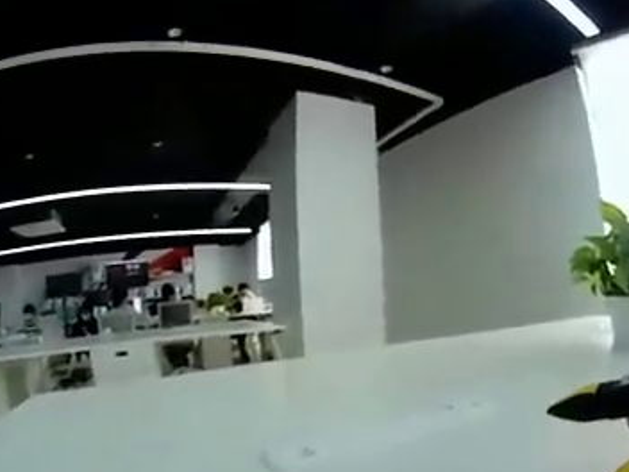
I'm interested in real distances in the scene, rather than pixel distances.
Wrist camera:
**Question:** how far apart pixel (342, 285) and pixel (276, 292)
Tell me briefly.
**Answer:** It's about 0.60 m.

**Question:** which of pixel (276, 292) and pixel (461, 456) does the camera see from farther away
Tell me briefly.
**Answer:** Pixel (276, 292) is farther.

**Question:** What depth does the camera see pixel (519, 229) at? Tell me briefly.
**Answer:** It's 2.44 m away.

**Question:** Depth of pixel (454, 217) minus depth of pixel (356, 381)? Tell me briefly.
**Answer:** Roughly 2.47 m farther from the camera.

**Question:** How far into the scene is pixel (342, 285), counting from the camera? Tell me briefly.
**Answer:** 2.82 m or so.

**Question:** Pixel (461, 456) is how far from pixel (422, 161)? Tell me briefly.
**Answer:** Around 3.47 m.

